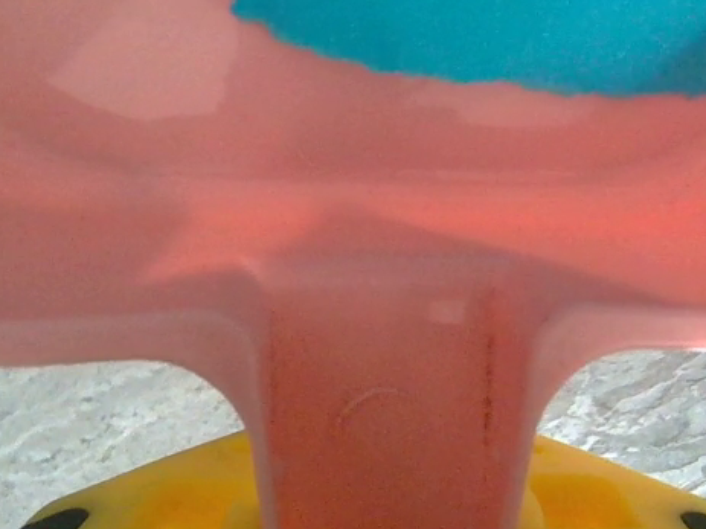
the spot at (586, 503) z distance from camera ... 3 in
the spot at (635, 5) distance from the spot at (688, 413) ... 5 in
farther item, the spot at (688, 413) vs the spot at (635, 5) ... The spot at (688, 413)
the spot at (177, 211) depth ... 3 in
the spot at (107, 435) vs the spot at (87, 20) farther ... The spot at (107, 435)
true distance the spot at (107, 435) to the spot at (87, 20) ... 4 in
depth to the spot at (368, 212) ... 3 in
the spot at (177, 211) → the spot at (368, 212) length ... 1 in
